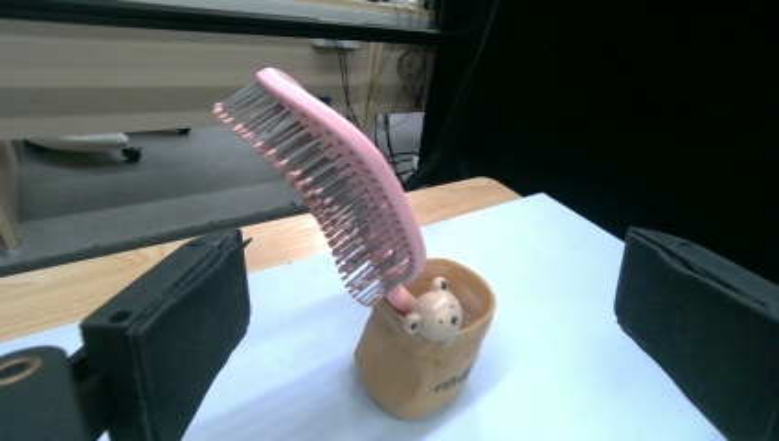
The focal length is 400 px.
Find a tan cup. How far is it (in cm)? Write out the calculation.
Pixel: (412, 368)
Opposite edges: (371, 312), (473, 363)
Apparent size = √((473 − 371)² + (363 − 312)²) = 114 px
Physical size ≈ 7.3 cm
Distance = focal length × physical size / apparent size = 400 × 7.3 / 114 = 25.6 cm
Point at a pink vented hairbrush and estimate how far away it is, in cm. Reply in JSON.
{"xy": [331, 162], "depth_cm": 14.6}
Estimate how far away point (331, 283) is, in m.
0.356
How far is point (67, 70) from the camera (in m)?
1.026
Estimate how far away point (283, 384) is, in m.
0.267
